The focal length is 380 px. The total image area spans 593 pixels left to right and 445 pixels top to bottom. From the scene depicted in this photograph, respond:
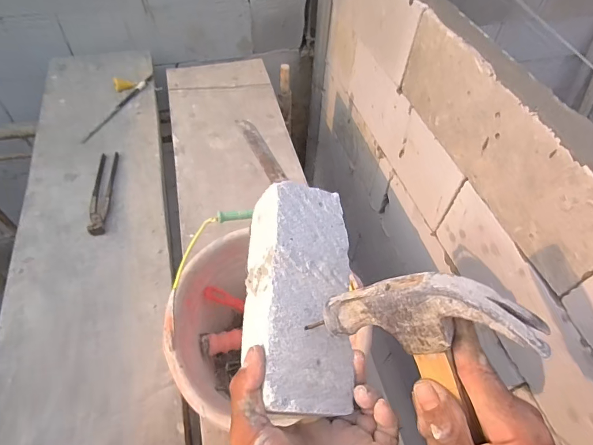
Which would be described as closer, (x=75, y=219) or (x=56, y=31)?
(x=75, y=219)

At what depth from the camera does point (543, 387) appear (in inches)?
28.59

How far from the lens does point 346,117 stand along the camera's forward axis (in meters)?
1.406

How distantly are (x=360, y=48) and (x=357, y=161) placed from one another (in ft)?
1.233

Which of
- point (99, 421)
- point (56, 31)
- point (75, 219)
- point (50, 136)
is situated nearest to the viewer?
point (99, 421)

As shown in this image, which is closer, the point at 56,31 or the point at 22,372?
the point at 22,372

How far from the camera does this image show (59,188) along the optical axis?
0.893 m

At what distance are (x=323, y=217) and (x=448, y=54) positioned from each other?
0.614 meters

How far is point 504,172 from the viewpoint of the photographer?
0.702 meters

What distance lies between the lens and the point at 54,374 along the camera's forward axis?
2.118 ft

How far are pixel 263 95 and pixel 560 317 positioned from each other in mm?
908

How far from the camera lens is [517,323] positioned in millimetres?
206

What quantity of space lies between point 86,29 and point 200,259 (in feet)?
3.710

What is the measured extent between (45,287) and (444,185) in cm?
86.6

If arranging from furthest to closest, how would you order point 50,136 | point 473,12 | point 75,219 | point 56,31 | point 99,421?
point 473,12, point 56,31, point 50,136, point 75,219, point 99,421

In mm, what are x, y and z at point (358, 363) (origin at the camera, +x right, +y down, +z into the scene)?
(49, 110, 301)

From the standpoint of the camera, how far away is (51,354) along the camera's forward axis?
0.666m

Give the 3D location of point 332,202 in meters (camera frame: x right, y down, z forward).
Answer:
(0.035, -0.020, 0.372)

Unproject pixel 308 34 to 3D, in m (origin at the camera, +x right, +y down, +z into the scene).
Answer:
(0.048, -0.742, 1.522)

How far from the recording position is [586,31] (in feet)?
6.291

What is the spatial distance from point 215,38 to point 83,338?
3.764 feet

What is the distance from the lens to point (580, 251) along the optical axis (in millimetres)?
584

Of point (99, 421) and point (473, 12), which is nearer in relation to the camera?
point (99, 421)
